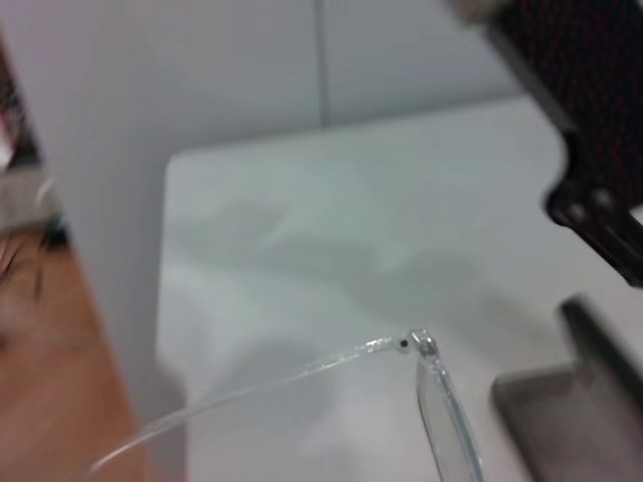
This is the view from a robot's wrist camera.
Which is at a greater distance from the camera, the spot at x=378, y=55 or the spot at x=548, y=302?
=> spot at x=378, y=55
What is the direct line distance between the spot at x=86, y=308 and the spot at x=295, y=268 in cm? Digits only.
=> 135.2
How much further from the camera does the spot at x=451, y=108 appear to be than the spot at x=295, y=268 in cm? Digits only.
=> 26.3
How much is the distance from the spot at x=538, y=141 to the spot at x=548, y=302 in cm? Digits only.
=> 30.1
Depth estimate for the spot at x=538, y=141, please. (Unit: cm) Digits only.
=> 73.0
